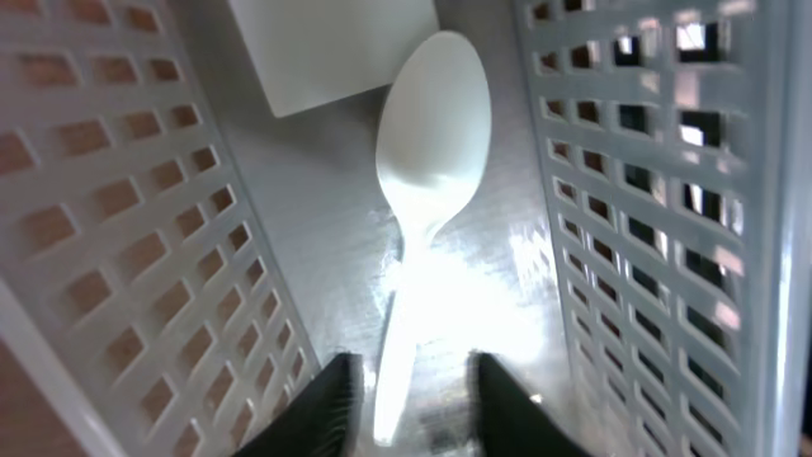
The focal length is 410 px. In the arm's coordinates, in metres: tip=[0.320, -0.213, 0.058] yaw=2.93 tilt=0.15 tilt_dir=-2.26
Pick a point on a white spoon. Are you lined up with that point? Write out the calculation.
White spoon: pixel (435, 118)
Spot straight below the gripper: (394, 261)
Offset right in the image ≈ 0.014 m
Offset up in the image ≈ 0.053 m
Image right, in the arm's axes = (cos(yaw), sin(yaw)) = (cos(2.93), sin(2.93)) = (-0.978, 0.210)
Image up, in the arm's axes = (-sin(yaw), cos(yaw)) = (-0.210, -0.978)
Move = offset right × image right + offset up × image up = 0.014 × (-0.978, 0.210) + 0.053 × (-0.210, -0.978) = (-0.025, -0.049) m
New position = tip + move = (0.320, -0.213) + (-0.025, -0.049) = (0.295, -0.262) m
Length of the move = √((-0.025)² + (-0.049)²) = 0.055 m
Lined up (within 0.02 m)? 0.055 ≥ 0.02, so no
